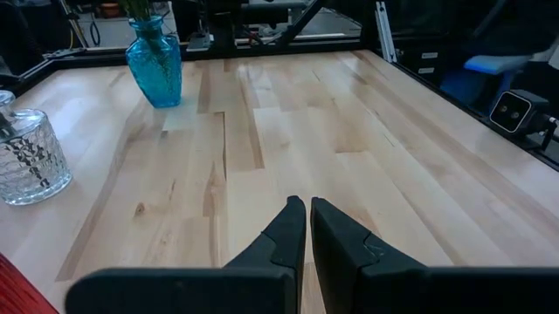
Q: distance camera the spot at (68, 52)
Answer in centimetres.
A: 65
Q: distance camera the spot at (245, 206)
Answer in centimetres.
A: 28
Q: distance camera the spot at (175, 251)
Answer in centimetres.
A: 24
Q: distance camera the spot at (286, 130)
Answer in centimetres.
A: 39
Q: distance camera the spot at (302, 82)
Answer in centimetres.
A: 54
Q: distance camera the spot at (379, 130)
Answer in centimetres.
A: 39
